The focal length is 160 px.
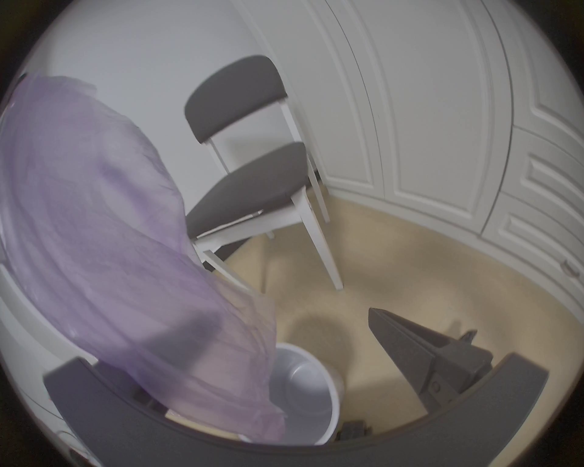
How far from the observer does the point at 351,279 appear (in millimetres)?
545

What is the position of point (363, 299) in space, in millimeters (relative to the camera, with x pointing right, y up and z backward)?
(239, -219, -477)

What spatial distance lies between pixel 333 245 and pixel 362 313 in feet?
1.044

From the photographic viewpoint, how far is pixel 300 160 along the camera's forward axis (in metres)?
0.329

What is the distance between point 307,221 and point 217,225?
7.52 inches

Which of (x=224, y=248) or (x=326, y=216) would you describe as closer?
(x=326, y=216)

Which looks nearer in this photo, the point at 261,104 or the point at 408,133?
the point at 408,133

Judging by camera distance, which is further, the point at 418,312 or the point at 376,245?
the point at 376,245

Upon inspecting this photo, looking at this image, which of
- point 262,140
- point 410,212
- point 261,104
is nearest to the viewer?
point 261,104

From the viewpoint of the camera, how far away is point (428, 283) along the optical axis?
15.79 inches

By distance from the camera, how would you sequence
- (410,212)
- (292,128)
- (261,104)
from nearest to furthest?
1. (261,104)
2. (292,128)
3. (410,212)

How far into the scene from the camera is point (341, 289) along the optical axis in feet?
1.756

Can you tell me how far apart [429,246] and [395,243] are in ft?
0.443

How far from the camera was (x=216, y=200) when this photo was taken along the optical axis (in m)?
0.367

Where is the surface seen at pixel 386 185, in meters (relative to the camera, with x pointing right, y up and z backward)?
(0.379, 0.195, -0.558)

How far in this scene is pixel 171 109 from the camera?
50.1cm

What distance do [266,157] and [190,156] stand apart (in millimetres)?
467

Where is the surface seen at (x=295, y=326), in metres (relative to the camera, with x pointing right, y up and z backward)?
(0.012, -0.328, -0.510)

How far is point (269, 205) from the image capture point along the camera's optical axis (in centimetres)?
27.8

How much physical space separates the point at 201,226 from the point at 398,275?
61.2 cm

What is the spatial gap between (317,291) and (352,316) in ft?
0.527

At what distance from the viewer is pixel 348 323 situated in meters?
0.445

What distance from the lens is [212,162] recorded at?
2.375 feet
